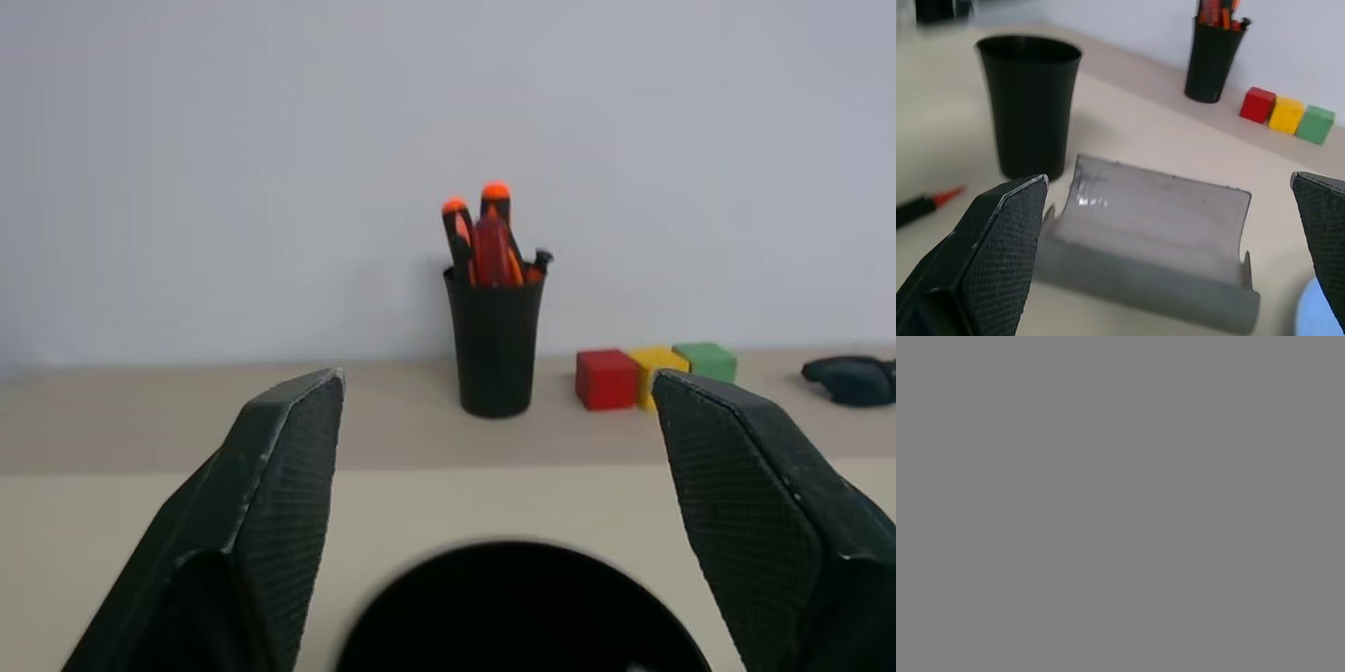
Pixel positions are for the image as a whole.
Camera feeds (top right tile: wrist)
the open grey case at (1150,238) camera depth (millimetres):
271
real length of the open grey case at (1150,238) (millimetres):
159
